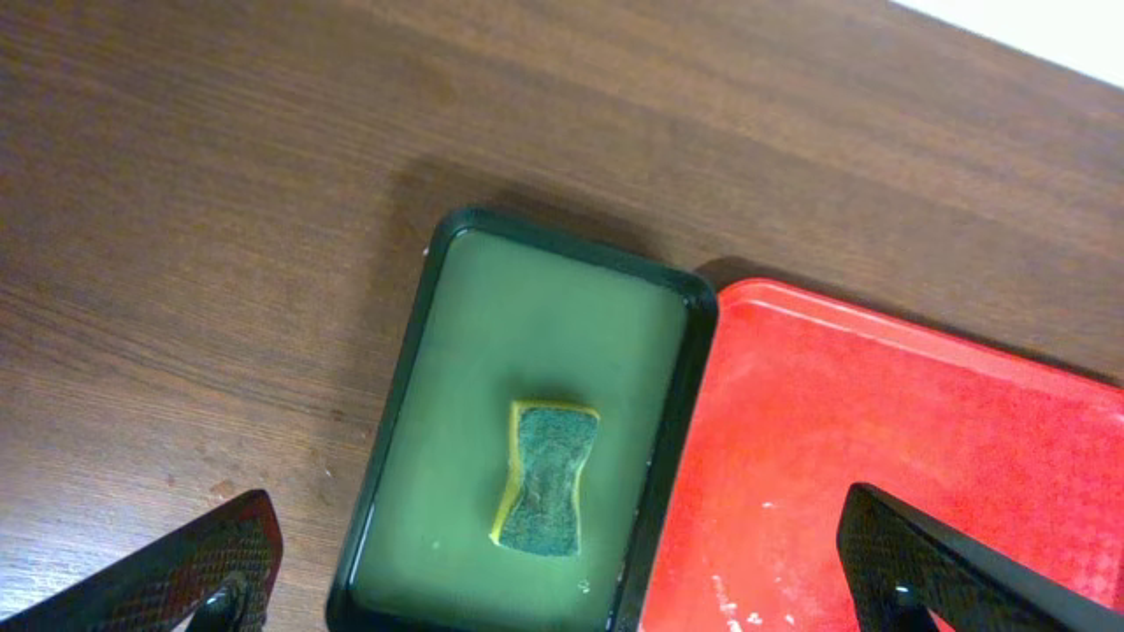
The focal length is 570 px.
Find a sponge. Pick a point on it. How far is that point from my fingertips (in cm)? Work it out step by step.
Where the fingertips would meet: at (557, 518), depth ≈ 9.5 cm
Sponge: at (536, 527), depth ≈ 35.5 cm
Forward = object depth − fingertip depth = 35.5 − 9.5 = 26.0 cm
Right of the fingertips ≈ -1.6 cm
Down from the fingertips ≈ 9.8 cm
Straight-line distance = √(forward² + right² + down²) = √(26.0² + (-1.6)² + 9.8²) = 27.8 cm
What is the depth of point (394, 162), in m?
0.384
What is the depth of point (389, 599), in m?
0.361
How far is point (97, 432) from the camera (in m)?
0.345
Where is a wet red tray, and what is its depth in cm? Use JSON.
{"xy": [849, 397], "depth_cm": 42.7}
